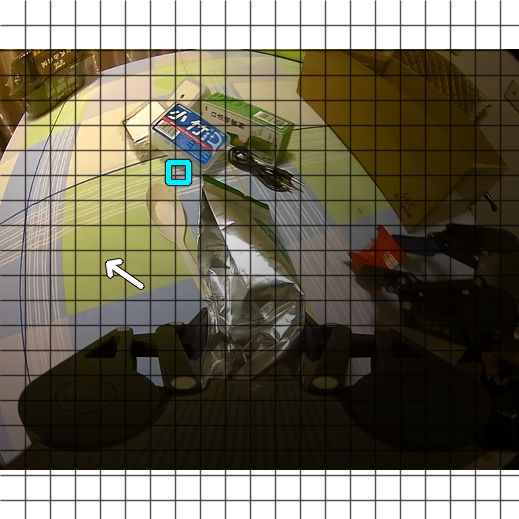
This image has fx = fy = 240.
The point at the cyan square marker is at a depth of 26.3 centimetres.
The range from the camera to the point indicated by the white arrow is 20.3 centimetres.
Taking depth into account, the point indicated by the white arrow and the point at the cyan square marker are 13.2 centimetres apart.
